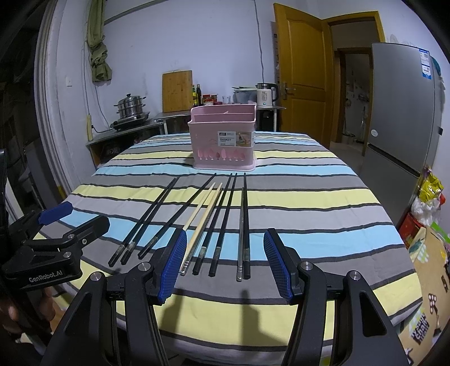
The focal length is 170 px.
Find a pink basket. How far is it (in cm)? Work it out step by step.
Location: (222, 131)
Edges: (190, 137), (254, 137)
Apparent span = 254 − 190 = 64 px
Physical span ≈ 13.8 cm
Distance = focal length × physical span / apparent span = 170 × 13.8 / 64 = 36.7 cm
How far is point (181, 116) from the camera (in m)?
1.290
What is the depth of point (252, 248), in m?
0.200
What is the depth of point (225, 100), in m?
1.668
